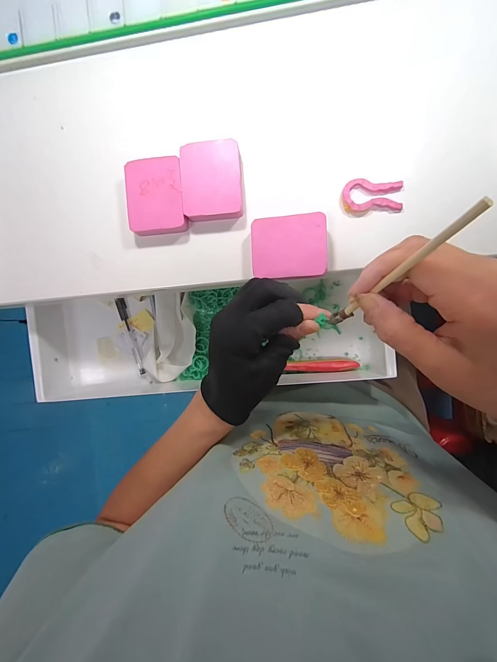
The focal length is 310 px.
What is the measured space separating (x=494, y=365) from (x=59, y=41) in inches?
19.07

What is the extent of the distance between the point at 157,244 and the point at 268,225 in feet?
0.40

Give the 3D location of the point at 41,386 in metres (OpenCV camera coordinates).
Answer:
(-0.274, 0.072, 0.399)

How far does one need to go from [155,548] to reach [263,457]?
0.10 metres

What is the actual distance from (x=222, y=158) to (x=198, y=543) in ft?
1.03

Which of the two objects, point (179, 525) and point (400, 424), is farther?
point (400, 424)

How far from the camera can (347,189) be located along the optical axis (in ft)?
0.98

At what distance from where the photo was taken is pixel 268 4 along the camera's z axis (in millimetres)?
303

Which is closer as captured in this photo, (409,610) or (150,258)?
(409,610)

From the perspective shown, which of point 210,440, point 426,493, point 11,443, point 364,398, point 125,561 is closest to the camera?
point 125,561

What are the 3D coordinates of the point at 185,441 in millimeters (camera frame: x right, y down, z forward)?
(-57, 100, 274)

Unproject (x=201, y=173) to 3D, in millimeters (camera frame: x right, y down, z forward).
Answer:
(-46, -154, 298)

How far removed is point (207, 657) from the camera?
0.14m

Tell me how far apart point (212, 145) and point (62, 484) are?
1.65 metres

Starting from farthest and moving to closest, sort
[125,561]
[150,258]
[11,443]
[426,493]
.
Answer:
1. [11,443]
2. [150,258]
3. [426,493]
4. [125,561]

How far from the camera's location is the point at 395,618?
0.503 ft

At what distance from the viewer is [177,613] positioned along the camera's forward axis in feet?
0.50

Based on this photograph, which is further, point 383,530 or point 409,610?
point 383,530

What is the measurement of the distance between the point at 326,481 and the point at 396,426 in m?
0.16

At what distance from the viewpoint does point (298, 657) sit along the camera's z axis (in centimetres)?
14.0

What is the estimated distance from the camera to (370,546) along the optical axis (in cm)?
18.4

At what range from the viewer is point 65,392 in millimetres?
432

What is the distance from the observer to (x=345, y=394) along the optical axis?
416mm
